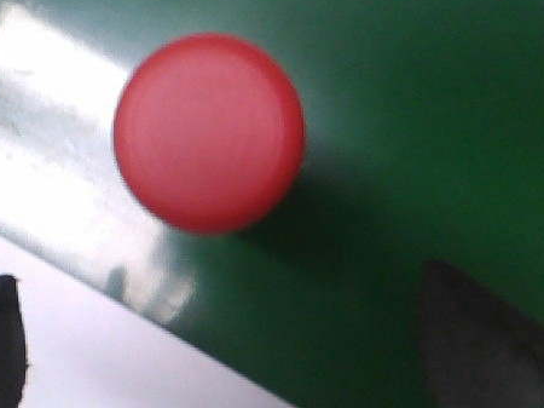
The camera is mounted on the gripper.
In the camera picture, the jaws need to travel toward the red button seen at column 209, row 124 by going up.
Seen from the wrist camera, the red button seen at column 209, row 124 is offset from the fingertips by 4 millimetres to the left.
